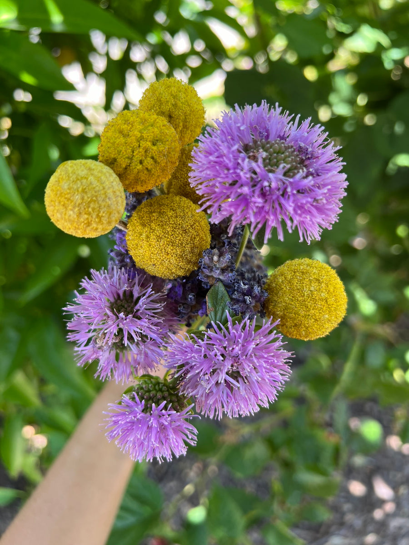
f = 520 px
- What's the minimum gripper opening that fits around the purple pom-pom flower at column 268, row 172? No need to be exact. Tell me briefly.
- The purple pom-pom flower at column 268, row 172: about 5 cm.
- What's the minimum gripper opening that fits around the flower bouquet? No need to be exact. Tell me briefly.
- The flower bouquet: about 11 cm.
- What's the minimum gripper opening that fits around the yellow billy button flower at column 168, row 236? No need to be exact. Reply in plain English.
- The yellow billy button flower at column 168, row 236: about 3 cm.
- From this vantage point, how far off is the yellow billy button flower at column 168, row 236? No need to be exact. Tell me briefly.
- 19 cm.
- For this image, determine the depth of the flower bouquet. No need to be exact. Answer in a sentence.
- Its depth is about 20 cm.
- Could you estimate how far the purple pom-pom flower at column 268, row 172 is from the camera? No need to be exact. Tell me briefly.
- Estimated at 18 cm.
